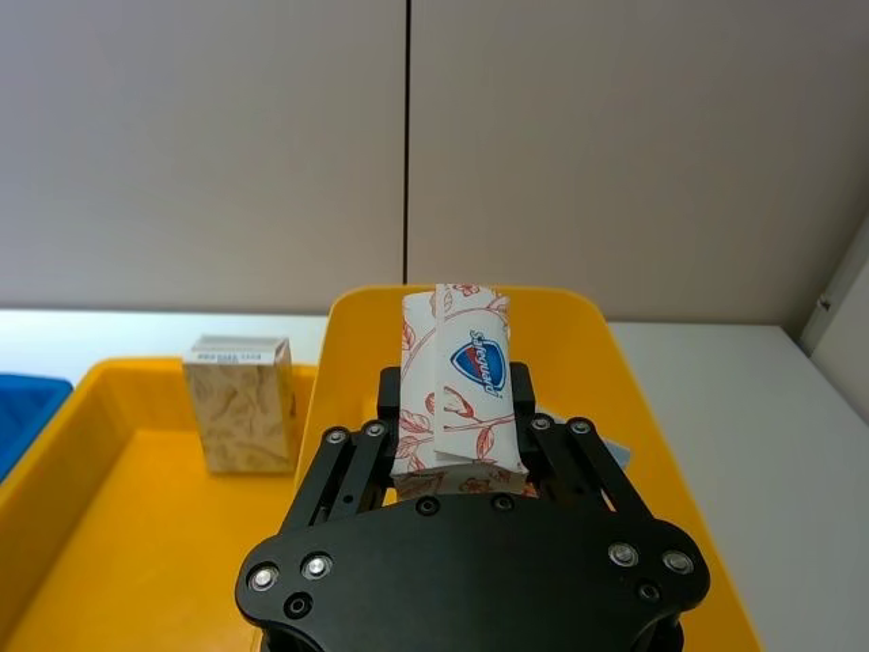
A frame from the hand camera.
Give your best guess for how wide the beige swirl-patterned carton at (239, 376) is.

0.067 meters

